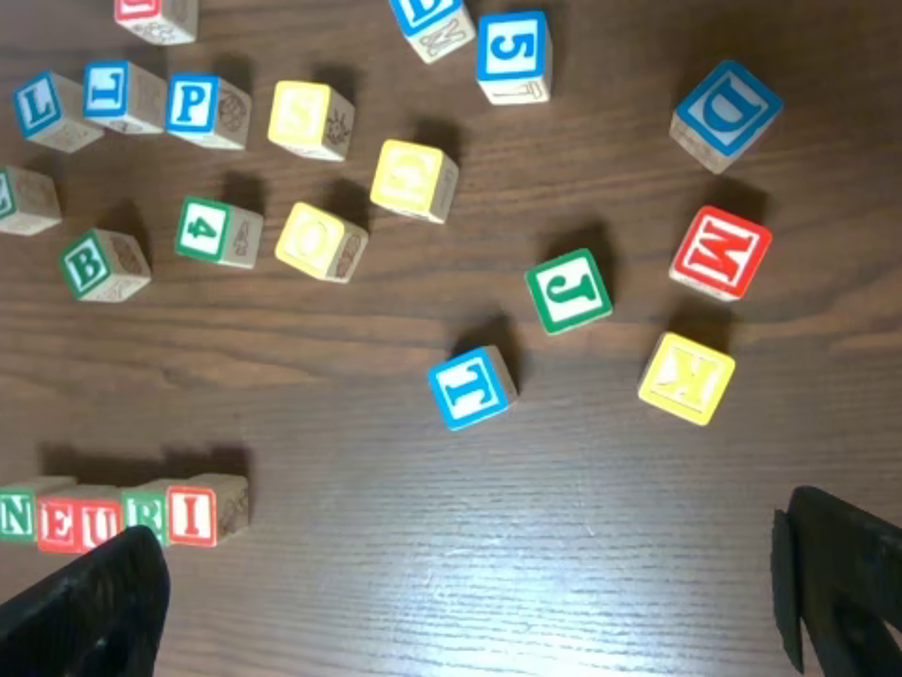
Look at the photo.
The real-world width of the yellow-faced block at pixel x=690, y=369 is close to 3.0 centimeters.
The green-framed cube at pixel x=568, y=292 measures 3.0 centimeters across.
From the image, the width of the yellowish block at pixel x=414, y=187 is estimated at 3.7 centimeters.
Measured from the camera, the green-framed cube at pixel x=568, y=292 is 26.4 centimeters away.
